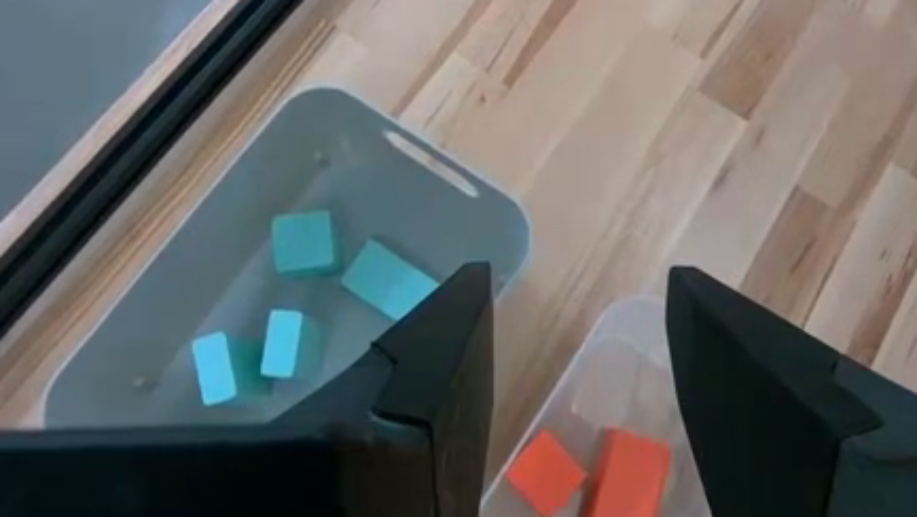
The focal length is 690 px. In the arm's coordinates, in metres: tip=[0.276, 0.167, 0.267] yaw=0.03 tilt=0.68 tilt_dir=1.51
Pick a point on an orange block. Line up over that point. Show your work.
Orange block: pixel (625, 460)
Spot straight below the gripper: (522, 382)
Gap right in the image ≈ 0.050 m
Gap up in the image ≈ -0.039 m
Image right, in the arm's axes = (cos(yaw), sin(yaw)) = (cos(0.03), sin(0.03)) = (1.000, 0.030)
Image up, in the arm's axes = (-sin(yaw), cos(yaw)) = (-0.030, 1.000)
Move = gap right * image right + gap up * image up = 0.050 * (1.000, 0.030) + (-0.039) * (-0.030, 1.000) = (0.051, -0.037) m
Goal = tip + move = (0.276, 0.167) + (0.051, -0.037) = (0.327, 0.130) m
Distance to move = sqrt(0.051^2 + (-0.037)^2) = 0.063 m
Lined up before the move (within 0.02 m)? 0.063 >= 0.02, so no
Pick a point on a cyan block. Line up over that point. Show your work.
Cyan block: pixel (386, 280)
Spot straight below the gripper: (522, 382)
Gap right in the image ≈ -0.074 m
Gap up in the image ≈ 0.051 m
Image right, in the arm's axes = (cos(yaw), sin(yaw)) = (cos(0.03), sin(0.03)) = (1.000, 0.030)
Image up, in the arm's axes = (-sin(yaw), cos(yaw)) = (-0.030, 1.000)
Move = gap right * image right + gap up * image up = -0.074 * (1.000, 0.030) + 0.051 * (-0.030, 1.000) = (-0.076, 0.049) m
Goal = tip + move = (0.276, 0.167) + (-0.076, 0.049) = (0.200, 0.216) m
Distance to move = sqrt((-0.076)^2 + 0.049^2) = 0.090 m
Lined up before the move (within 0.02 m)? 0.090 >= 0.02, so no
